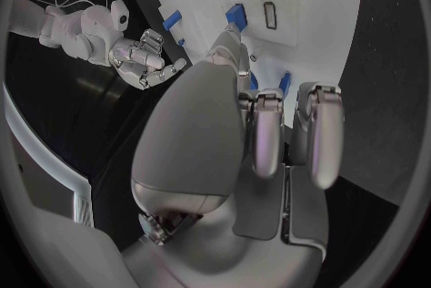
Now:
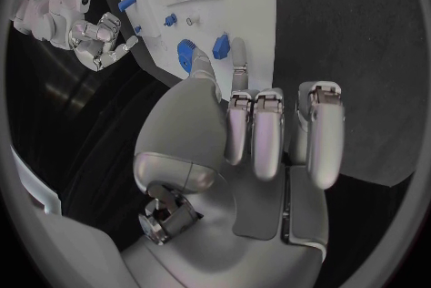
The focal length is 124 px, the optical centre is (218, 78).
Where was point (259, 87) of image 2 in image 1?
hidden
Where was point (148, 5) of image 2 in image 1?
[196, 24]
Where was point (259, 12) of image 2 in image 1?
[327, 68]
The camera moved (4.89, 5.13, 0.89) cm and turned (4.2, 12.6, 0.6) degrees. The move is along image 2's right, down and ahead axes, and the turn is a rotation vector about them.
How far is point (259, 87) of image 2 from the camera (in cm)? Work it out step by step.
Same point in image 1: hidden, so can't triangulate
Estimated depth: about 17.4 cm
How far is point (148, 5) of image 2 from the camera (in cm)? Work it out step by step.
Same point in image 1: (196, 24)
Lens distortion: too large to triangulate
Estimated depth: about 21.3 cm
